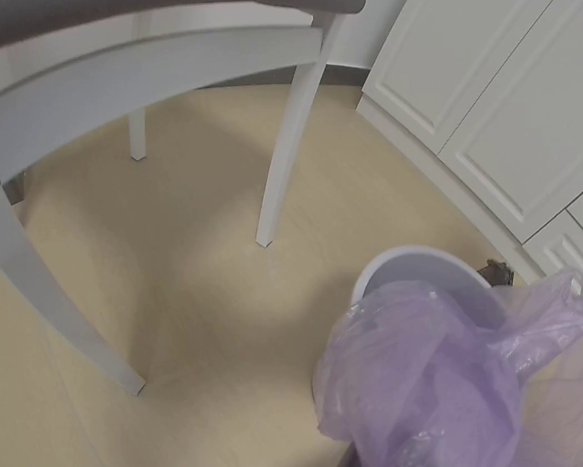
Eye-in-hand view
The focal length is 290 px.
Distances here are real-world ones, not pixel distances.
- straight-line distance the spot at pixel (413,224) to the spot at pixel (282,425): 587 millimeters.
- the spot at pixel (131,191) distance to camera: 597 millimeters.
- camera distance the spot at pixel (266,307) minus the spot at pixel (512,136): -137 millimeters.
